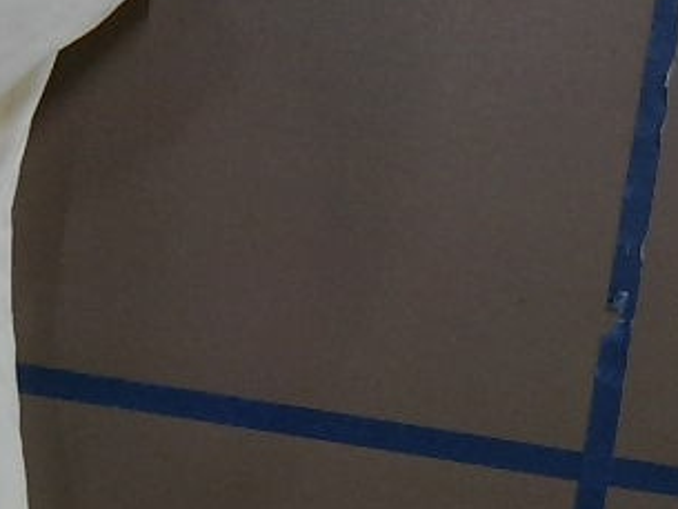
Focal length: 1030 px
<question>Range to the point at column 236, row 341 (mm)? Format: JSON</question>
<answer>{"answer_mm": 344}</answer>
<question>From this vantage point, how far off is the point at column 527, row 354 (mm)? Format: JSON</question>
<answer>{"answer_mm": 353}</answer>
<question>In this picture, how far from the camera is the point at column 394, row 63 (mm)? Format: JSON</question>
<answer>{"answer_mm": 357}</answer>
<question>Please tell me the depth of the point at column 436, row 270 as seen from the camera. Answer in mm. Format: JSON</question>
<answer>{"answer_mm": 352}</answer>
<question>Range to the point at column 25, row 405 (mm)? Format: JSON</question>
<answer>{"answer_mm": 337}</answer>
